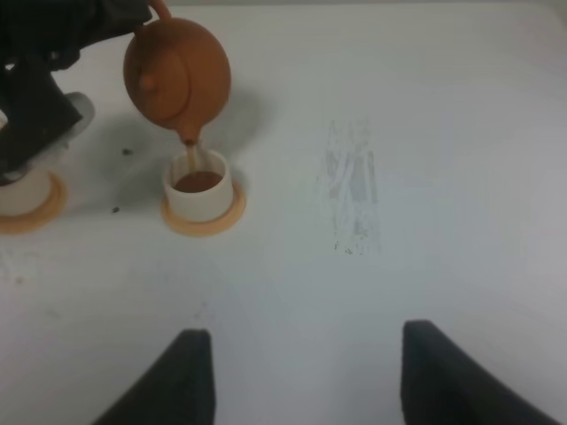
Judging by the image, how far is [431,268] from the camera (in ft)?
1.39

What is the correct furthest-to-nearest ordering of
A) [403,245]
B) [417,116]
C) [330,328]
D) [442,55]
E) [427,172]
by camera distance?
[442,55]
[417,116]
[427,172]
[403,245]
[330,328]

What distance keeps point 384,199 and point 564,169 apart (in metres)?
0.17

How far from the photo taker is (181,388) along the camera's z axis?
9.2cm

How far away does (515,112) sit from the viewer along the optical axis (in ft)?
1.81

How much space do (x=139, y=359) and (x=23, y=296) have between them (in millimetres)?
111

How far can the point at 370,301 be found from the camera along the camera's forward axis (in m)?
0.41

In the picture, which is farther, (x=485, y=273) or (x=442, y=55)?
(x=442, y=55)

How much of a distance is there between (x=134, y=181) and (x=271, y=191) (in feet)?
0.42

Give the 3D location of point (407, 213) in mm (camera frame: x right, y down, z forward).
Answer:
(109, -2, 464)

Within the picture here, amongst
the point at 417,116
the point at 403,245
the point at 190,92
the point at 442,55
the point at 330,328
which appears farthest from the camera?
the point at 442,55

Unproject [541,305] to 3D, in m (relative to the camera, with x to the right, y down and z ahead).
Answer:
(0.194, 0.067, 0.401)

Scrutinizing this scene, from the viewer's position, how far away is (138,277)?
424 mm

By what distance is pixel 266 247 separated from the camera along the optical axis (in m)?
0.44

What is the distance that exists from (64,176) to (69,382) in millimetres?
206

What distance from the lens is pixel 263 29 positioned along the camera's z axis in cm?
66.3

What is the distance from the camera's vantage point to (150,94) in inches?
14.04

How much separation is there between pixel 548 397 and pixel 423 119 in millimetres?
293

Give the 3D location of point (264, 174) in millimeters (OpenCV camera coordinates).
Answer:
(-16, -38, 497)

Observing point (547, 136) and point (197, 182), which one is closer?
point (197, 182)

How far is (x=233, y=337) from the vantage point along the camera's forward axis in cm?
38.8

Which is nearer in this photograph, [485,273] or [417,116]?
[485,273]

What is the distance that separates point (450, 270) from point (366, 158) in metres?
0.14
